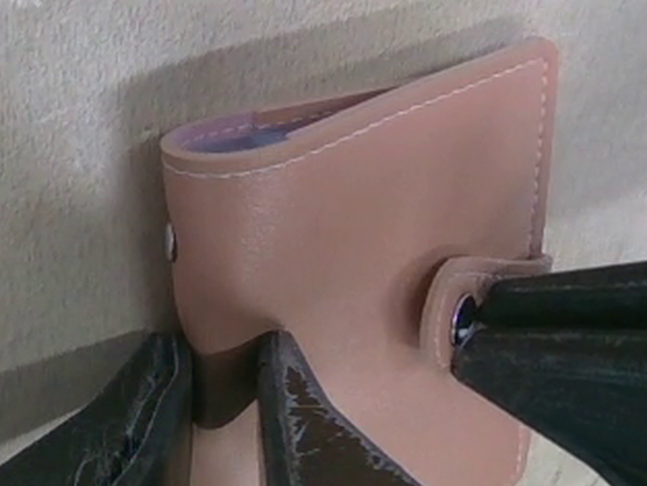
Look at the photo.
Q: Find the depth of the spot at (311, 255).
A: roughly 142 millimeters
Q: the depth at the spot at (224, 108)?
A: roughly 139 millimeters
Q: How much distance separates the camera from the spot at (87, 300)?
A: roughly 139 millimeters
Q: the depth at the spot at (122, 123)?
A: roughly 130 millimeters
Q: How far away from the viewer does the spot at (224, 214) sit?
A: roughly 130 millimeters
Q: What is the distance between the camera and the spot at (497, 319)?
A: roughly 161 millimeters
Q: So how far away from us is the spot at (474, 228) in this picture?
A: roughly 164 millimeters
Q: Give an estimate of the distance between the spot at (87, 300) and the spot at (474, 228).
A: roughly 70 millimeters
